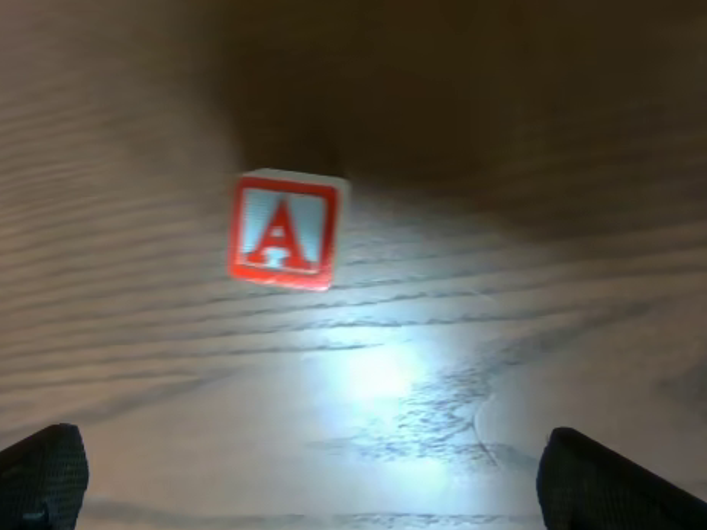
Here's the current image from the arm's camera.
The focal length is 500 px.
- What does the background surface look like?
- It is a brownish wood-grain surface with a bright reflection on it.
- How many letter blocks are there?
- There is one letter block.
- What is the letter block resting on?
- The letter block is on a wood-grain surface.
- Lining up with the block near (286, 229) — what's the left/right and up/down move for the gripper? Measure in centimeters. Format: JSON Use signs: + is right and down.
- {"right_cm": -0.5, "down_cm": -2.3}
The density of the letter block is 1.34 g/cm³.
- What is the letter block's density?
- 1.34 g/cm³
